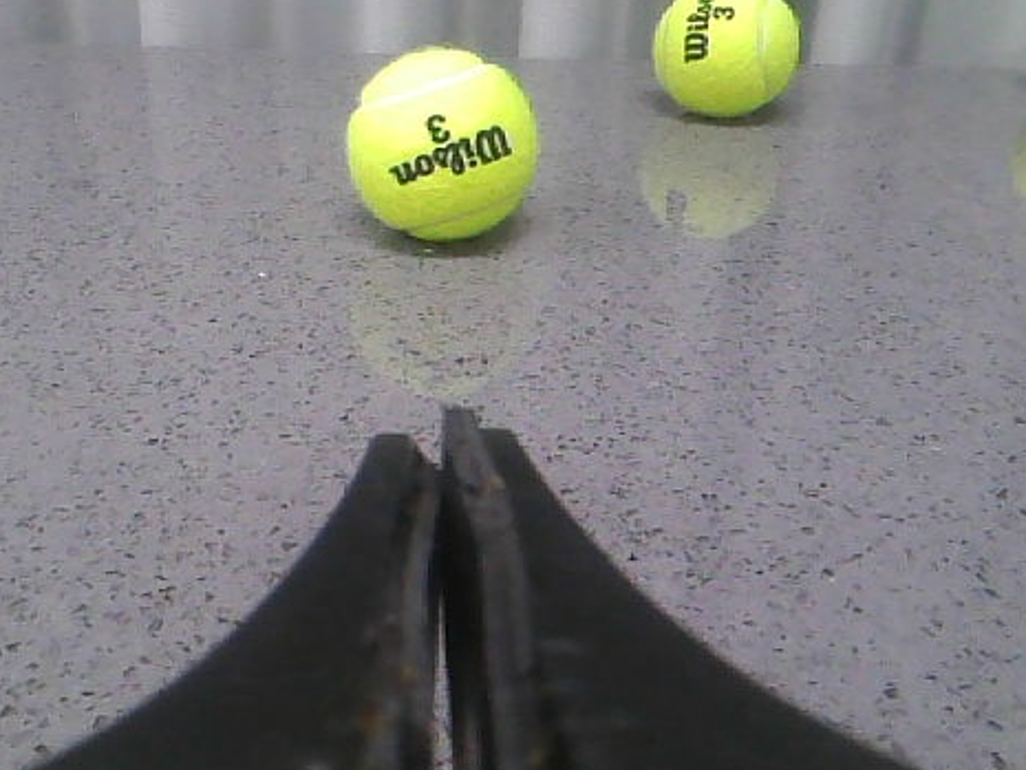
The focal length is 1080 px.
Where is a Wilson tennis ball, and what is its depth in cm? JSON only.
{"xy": [727, 36], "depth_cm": 50.1}
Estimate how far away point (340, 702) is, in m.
0.07
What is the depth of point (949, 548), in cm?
24.0
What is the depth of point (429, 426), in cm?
28.0
